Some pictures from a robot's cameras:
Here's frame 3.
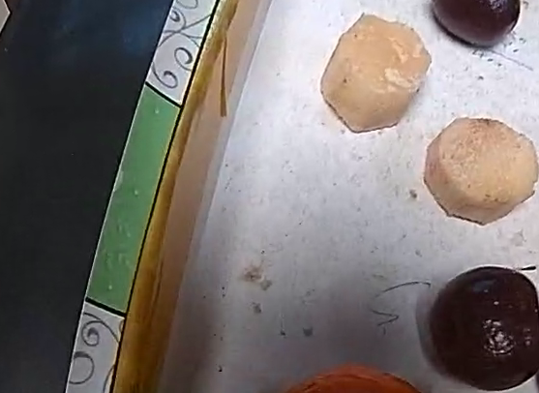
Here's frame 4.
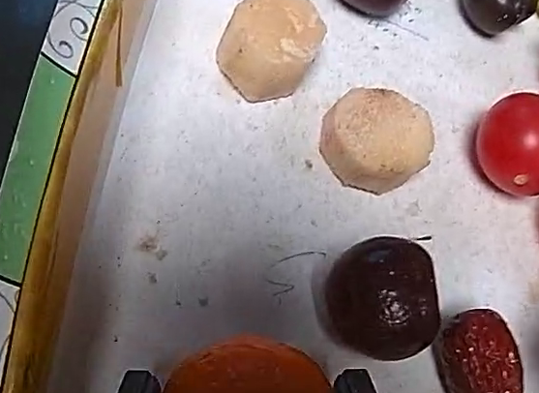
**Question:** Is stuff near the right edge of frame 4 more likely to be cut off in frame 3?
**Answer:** yes

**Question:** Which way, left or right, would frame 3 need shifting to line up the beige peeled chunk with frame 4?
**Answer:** left

